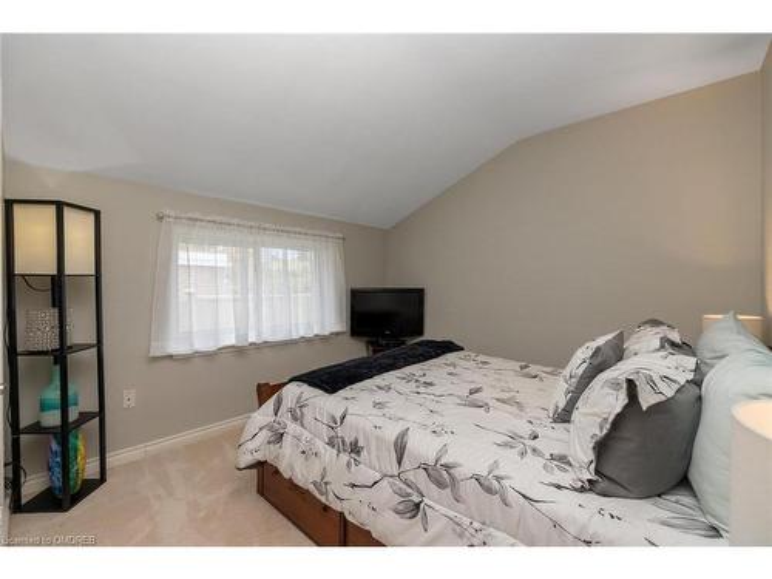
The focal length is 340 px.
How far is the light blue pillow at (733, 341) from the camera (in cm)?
135.4
